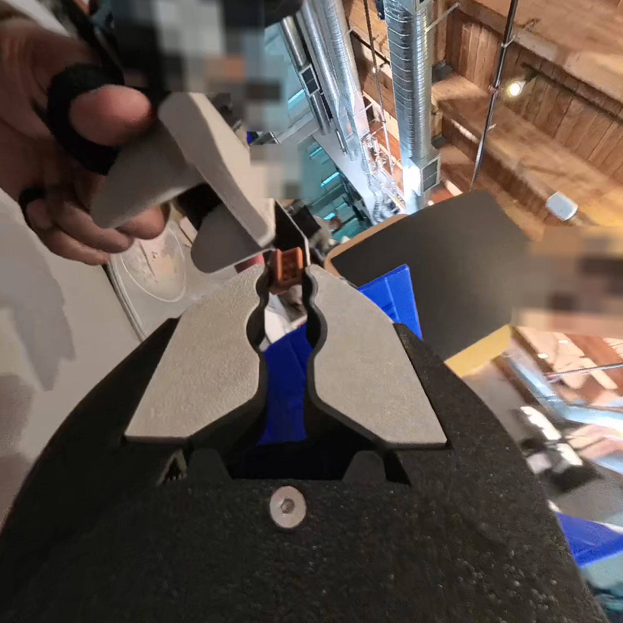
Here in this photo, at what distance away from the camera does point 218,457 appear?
60 millimetres

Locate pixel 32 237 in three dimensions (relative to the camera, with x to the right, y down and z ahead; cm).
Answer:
(-21.3, -5.7, 21.7)

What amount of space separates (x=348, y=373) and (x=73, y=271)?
0.851 feet

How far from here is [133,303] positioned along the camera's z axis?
0.909 ft

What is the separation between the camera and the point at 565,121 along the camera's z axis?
118.11 inches

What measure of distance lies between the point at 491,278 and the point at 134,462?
72.6 centimetres

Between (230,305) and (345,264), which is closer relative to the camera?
(230,305)

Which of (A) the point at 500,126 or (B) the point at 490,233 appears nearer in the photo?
(B) the point at 490,233

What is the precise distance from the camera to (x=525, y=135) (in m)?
3.344

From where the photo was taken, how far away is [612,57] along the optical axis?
2.053 metres

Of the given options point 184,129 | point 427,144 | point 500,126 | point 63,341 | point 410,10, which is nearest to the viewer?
point 184,129

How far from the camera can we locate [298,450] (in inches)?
9.91

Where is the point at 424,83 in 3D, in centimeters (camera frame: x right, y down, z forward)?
(114.9, -236.2, 317.0)

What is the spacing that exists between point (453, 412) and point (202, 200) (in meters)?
0.157

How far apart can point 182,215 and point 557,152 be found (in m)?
4.056

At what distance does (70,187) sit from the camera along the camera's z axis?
13.7 centimetres

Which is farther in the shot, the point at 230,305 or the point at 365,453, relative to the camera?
the point at 230,305

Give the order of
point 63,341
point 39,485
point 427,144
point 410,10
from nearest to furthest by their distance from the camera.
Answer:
point 39,485 < point 63,341 < point 410,10 < point 427,144

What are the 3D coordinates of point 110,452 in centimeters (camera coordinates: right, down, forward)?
(-3.9, 2.7, 5.9)

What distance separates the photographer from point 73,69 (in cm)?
9.5

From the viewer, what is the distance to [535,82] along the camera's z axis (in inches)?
117.11

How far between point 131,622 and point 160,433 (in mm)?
28

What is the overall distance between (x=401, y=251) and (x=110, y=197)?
62.5 cm
